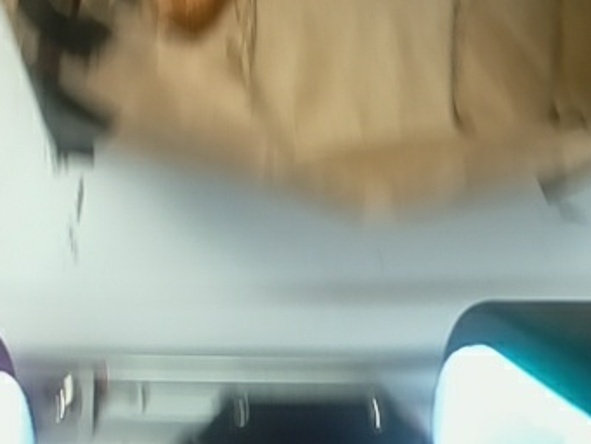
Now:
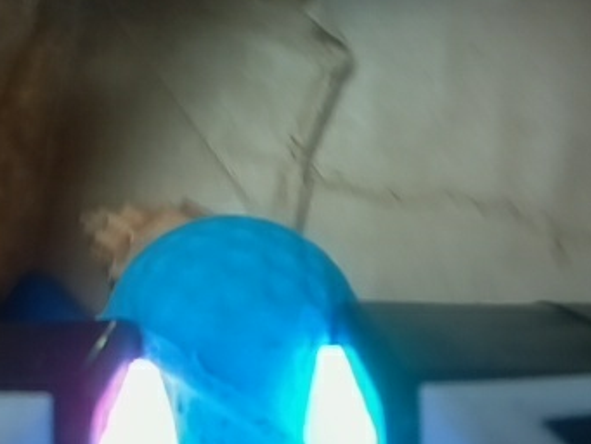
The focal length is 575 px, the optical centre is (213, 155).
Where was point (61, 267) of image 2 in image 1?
hidden
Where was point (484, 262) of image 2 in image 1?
out of view
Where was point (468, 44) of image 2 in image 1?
out of view
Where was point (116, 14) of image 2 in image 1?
out of view
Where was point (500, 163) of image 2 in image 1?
out of view
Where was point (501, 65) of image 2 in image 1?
out of view
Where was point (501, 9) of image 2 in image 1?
out of view
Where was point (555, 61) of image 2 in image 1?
out of view
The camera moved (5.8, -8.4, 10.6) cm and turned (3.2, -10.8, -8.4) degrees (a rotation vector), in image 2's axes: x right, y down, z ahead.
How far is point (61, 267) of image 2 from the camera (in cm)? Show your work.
Match in image 1: hidden, so can't triangulate
Depth by eye: about 19.1 cm
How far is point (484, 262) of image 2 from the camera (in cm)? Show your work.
Match in image 1: out of view, so can't triangulate
Depth by eye: about 16.5 cm
